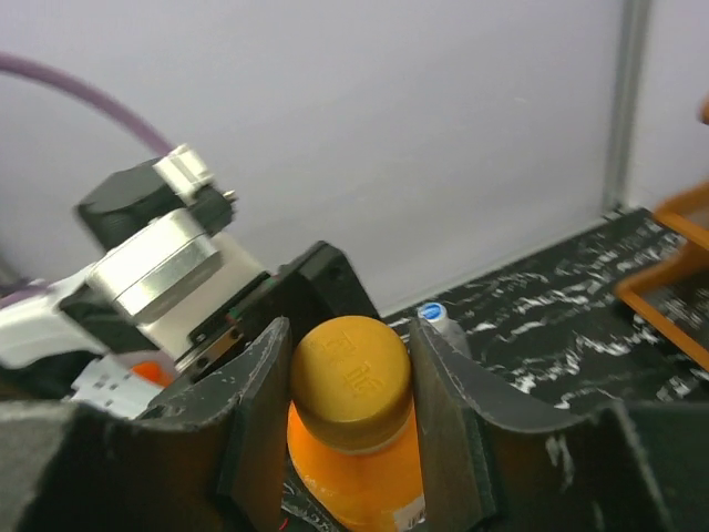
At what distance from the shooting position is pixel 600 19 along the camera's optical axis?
663 millimetres

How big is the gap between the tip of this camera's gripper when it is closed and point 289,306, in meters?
0.071

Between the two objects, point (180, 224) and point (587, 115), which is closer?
point (180, 224)

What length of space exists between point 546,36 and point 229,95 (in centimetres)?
48.2

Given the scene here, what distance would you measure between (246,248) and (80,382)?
326 millimetres

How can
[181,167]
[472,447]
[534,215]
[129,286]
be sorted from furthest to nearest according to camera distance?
[534,215]
[181,167]
[129,286]
[472,447]

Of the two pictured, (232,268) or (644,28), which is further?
(644,28)

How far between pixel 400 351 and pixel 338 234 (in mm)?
636

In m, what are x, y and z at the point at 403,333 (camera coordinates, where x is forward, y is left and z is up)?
(0.762, -0.079, -0.109)

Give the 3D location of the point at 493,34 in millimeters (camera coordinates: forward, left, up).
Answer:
(632, -198, 347)

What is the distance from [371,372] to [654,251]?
2.665ft

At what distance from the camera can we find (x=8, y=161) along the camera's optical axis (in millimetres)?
556

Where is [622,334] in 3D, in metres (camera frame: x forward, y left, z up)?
(0.651, -0.399, -0.096)

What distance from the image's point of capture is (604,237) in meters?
0.807

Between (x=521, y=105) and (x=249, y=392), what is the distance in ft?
2.465

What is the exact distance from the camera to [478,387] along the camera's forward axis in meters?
0.086

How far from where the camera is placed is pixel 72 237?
24.90 inches

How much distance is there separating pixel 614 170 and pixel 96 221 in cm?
88.8

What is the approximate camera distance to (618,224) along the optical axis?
821mm

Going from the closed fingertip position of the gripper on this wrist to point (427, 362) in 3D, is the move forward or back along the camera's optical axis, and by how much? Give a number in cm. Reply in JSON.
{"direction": "back", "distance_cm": 4.3}

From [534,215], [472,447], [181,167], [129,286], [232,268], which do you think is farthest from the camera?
[534,215]

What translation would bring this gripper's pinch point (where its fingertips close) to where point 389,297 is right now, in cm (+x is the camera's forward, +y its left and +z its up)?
(72.7, -6.3, -3.5)

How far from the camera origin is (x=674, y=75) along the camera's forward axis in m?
0.657

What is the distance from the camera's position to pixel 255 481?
80 millimetres

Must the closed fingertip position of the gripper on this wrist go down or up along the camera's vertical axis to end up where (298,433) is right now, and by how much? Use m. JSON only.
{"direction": "down", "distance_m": 0.037}

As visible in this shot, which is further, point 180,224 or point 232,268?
point 232,268

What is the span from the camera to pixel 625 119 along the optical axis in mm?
760
